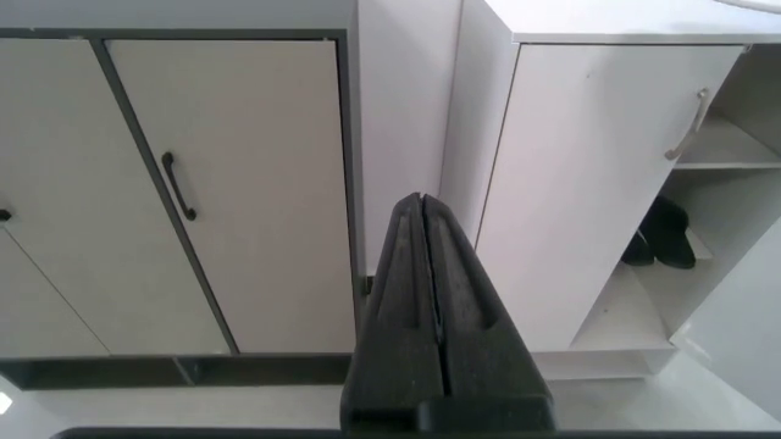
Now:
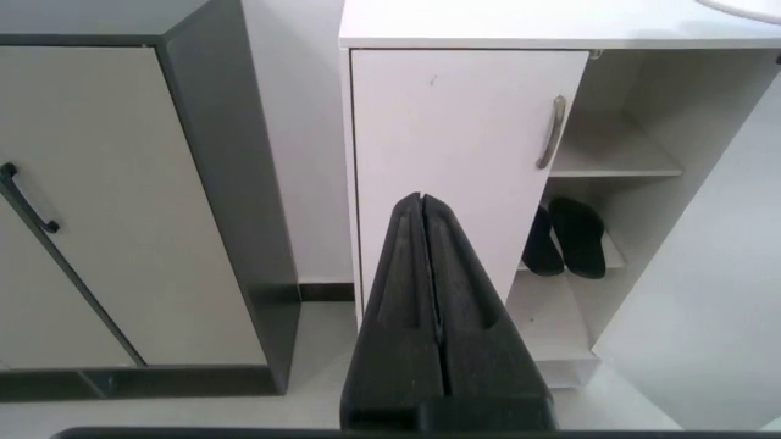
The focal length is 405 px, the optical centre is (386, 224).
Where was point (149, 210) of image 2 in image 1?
[287, 199]
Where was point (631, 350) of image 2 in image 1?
[716, 339]
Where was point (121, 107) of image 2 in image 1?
[290, 100]
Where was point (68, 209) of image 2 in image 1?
[210, 198]
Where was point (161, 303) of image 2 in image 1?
[272, 291]
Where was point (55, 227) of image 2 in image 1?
[193, 215]
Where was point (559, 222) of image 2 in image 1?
hidden
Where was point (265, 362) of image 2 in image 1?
[355, 350]
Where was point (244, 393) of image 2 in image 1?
[325, 381]
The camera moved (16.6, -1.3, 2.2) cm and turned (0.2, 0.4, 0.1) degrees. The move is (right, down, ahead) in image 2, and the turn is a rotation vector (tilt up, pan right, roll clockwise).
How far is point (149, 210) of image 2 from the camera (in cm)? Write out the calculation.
Match in image 1: (287, 199)
Lens distortion: small
Corrected for the turn = (287, 199) rotated by (-0.2, -0.4, -0.1) degrees = (284, 201)
Disparity in x = 284 - 149 = 135 px
Pixels from centre = 284 - 386 = -102 px
Depth = (focal length * move right - pixels from centre * move ahead) / disparity = (405 * 16.6 - (-102) * 2.2) / 135 = (6723 - (-224.4)) / 135 = 6947.4 / 135 = 51.5 cm
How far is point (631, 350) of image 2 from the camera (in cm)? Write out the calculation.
Match in image 1: (716, 339)
Lens distortion: small
Corrected for the turn = (716, 339) rotated by (-0.2, -0.4, -0.1) degrees = (712, 339)
Disparity in x = 712 - 631 = 81 px
Pixels from centre = 712 - 386 = 326 px
Depth = (focal length * move right - pixels from centre * move ahead) / disparity = (405 * 16.6 - 326 * 2.2) / 81 = (6723 - 717.2) / 81 = 6005.8 / 81 = 74.1 cm
